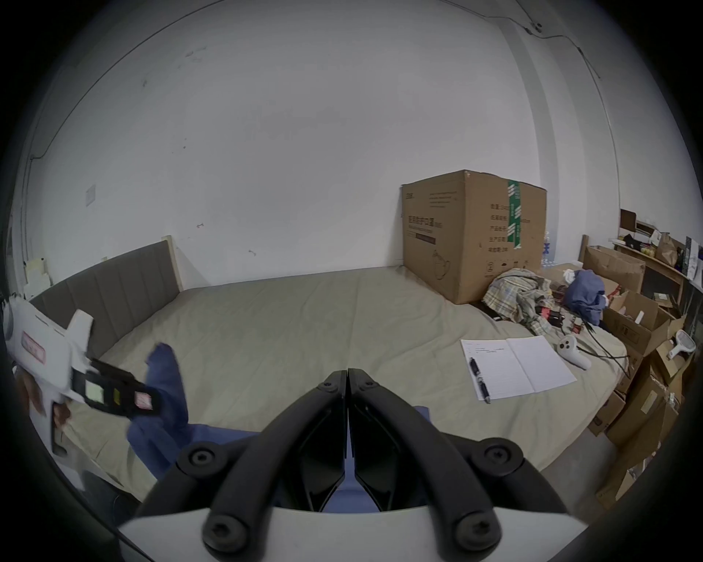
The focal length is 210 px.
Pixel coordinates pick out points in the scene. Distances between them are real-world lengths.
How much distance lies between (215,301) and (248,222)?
49.7 cm

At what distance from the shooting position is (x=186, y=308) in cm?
82.3

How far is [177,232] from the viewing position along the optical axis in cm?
103.3

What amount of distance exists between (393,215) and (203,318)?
113.9 centimetres

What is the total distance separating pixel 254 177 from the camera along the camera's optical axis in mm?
1019

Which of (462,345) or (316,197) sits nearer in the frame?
(462,345)

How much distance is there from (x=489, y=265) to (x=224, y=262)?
140.7 cm

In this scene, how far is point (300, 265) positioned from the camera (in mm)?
1223

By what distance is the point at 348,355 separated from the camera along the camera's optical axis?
511 millimetres

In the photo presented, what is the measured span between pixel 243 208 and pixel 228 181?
0.641 feet

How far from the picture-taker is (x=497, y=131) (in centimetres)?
101.6

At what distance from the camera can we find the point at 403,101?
0.934 m

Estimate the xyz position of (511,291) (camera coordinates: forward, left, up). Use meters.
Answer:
(0.589, -0.559, -0.033)

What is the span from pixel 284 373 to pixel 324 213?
92.5cm

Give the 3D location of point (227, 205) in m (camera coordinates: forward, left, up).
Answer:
(1.047, 0.738, 0.452)

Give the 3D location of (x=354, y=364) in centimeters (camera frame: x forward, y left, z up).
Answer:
(47.7, -0.6, -20.0)

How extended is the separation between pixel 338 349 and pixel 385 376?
0.158 metres

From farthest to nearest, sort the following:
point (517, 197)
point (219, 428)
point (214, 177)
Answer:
1. point (214, 177)
2. point (517, 197)
3. point (219, 428)

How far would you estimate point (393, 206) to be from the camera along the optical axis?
118.0 centimetres

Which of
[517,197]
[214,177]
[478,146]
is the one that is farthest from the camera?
[478,146]

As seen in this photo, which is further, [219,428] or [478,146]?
[478,146]

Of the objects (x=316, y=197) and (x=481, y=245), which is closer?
(x=481, y=245)

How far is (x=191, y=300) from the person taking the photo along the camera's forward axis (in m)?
0.923
